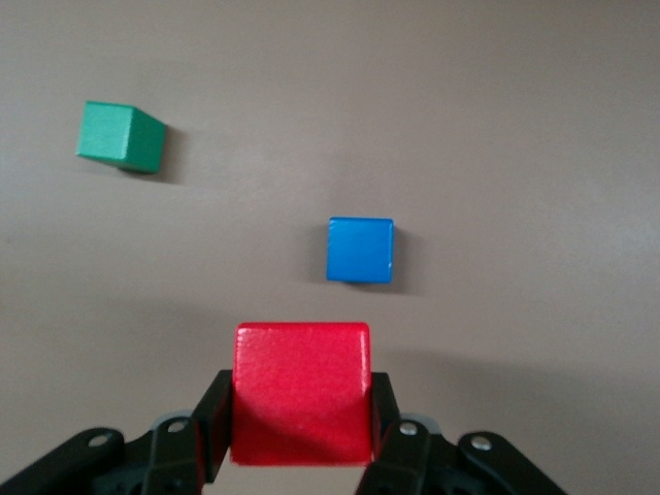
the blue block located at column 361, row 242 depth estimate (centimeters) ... 30.7
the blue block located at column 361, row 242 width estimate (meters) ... 0.050
